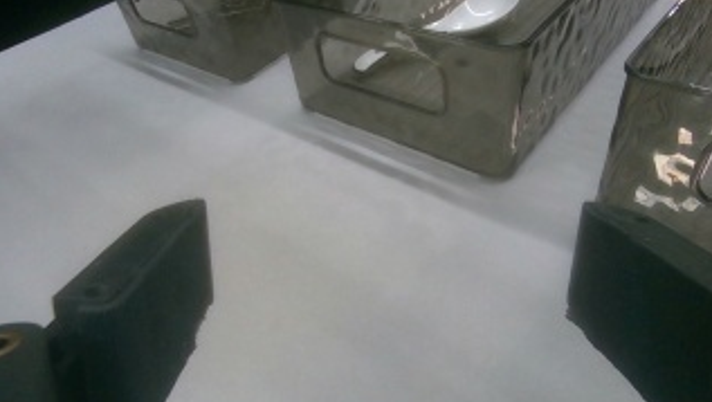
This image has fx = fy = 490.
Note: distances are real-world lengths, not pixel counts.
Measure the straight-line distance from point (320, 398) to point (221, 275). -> Around 81mm
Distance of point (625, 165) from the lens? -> Around 202mm
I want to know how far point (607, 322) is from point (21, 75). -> Around 497mm
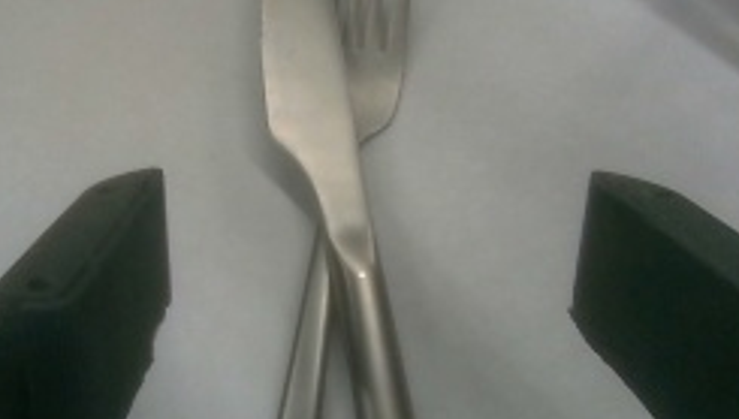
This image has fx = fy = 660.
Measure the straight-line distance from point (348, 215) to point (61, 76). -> Around 91mm
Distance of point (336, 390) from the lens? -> Around 147mm
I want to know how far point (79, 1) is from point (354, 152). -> Around 96mm
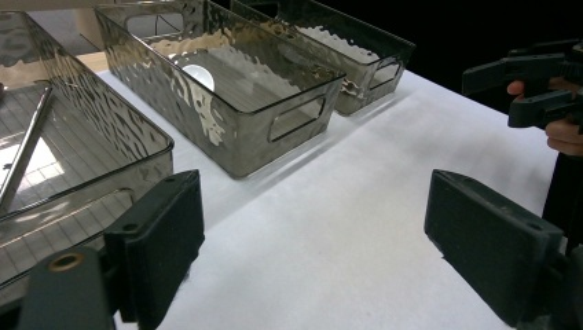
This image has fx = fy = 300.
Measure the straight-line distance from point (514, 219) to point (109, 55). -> Around 427mm
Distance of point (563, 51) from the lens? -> Around 284mm
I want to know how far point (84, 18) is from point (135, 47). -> Around 1674mm
